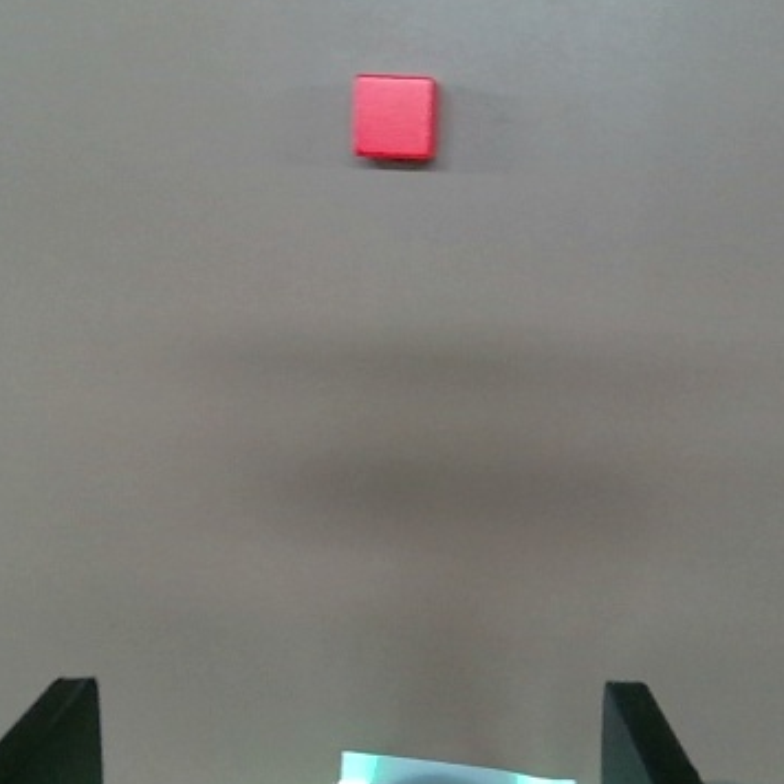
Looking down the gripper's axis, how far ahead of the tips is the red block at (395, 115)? 0.382 meters
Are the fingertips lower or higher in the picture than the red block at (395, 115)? lower
